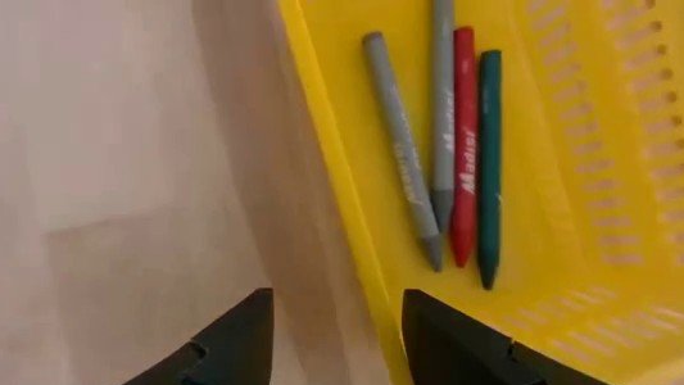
Operator: Suppose the left side of the image were blacked out. Would the part of the yellow bin located at (x=605, y=297) be hidden?
Robot: No
Operator: Which half, top or bottom, does the red crayon located at (x=462, y=231) occupy after the frame is given a three-quarter turn anticlockwise?
Robot: Bottom
Operator: Cutting away the image from the top down, is the grey crayon located at (x=393, y=114) gone before the red crayon located at (x=462, y=231)?
Robot: Yes
